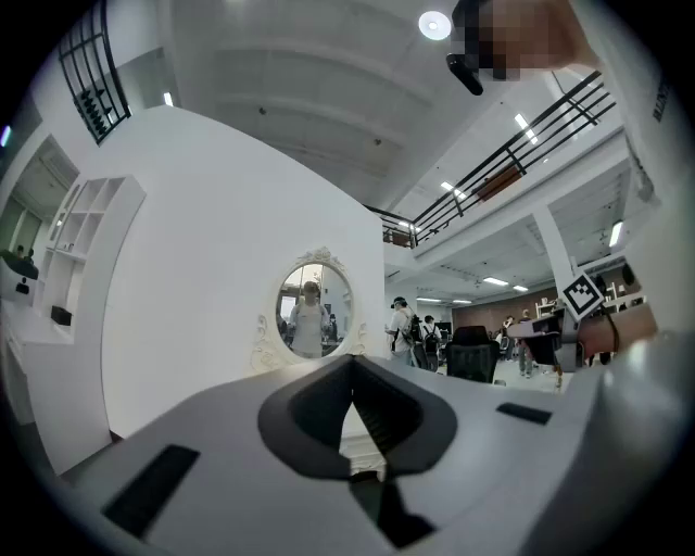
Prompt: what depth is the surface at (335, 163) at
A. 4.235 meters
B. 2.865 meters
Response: A

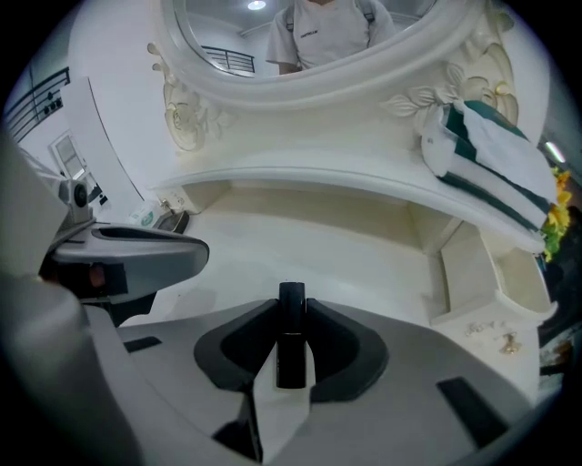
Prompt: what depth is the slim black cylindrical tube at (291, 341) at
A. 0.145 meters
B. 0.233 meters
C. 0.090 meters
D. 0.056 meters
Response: C

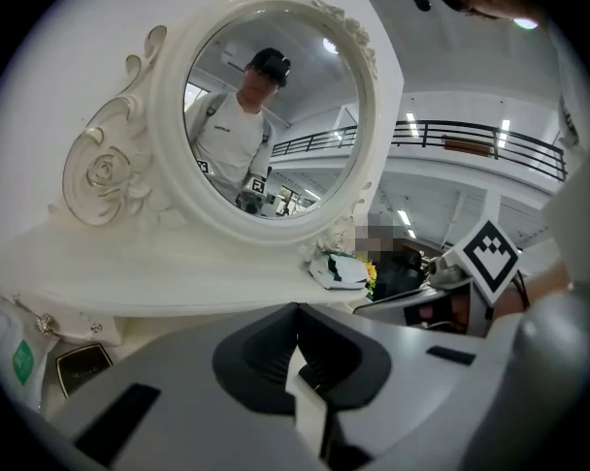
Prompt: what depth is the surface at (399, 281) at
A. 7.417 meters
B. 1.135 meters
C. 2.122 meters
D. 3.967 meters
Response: B

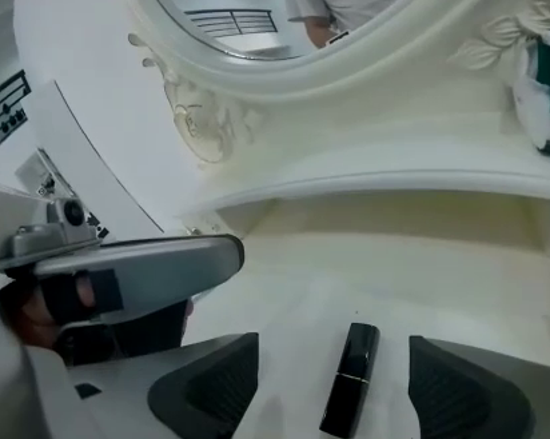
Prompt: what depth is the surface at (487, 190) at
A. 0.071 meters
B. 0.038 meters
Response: A

